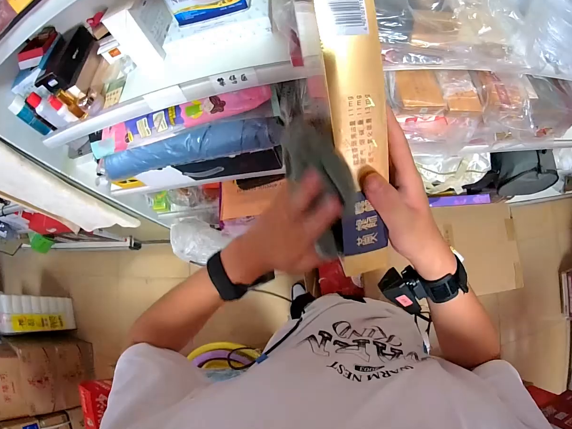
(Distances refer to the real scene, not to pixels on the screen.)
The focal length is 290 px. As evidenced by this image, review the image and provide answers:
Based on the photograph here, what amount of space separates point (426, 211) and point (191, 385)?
0.300 metres

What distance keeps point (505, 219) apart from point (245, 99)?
1125mm

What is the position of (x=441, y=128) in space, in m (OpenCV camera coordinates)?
(0.381, -0.207, 0.616)

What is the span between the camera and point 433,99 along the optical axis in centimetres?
48.2

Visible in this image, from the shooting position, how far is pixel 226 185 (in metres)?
0.956

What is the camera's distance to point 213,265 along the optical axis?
0.354 m

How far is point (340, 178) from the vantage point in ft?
0.670

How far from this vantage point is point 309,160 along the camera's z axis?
198 mm

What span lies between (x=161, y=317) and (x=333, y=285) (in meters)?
0.882

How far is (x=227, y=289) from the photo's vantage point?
0.344 metres

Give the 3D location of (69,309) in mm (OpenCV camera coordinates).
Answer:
(-1603, 723, 1628)

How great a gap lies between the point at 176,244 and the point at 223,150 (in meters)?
0.616

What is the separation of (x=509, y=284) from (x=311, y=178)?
43.32 inches

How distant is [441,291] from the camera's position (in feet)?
0.923

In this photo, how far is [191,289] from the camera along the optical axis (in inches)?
13.44

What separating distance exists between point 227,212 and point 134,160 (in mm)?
390

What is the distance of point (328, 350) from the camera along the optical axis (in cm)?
31.8

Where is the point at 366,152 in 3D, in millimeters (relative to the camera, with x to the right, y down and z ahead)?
(62, -48, 215)
